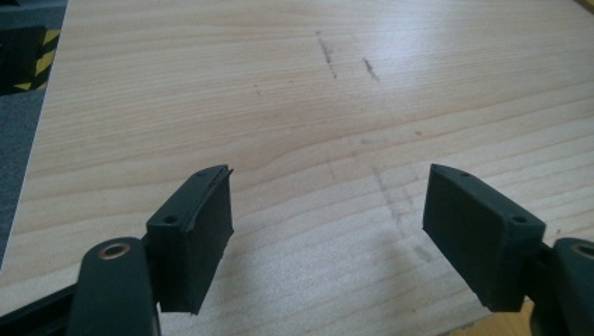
<question>Find the depth of the point at x=363, y=17. No need to be exact. Say it as you would aloud.</question>
<answer>nineteen centimetres</answer>
<question>How far away does the point at x=111, y=114 sit from the point where this was shot? No need to be exact. Say it as you would aloud.</question>
<answer>fifteen centimetres</answer>
<question>how much further back is the point at x=470, y=51 compared to the point at x=409, y=153
No need to be exact. Say it as you would aloud.</question>
<answer>four centimetres</answer>
<question>Which is closest to the camera between the point at x=572, y=18 and the point at x=350, y=129?</question>
<answer>the point at x=350, y=129</answer>
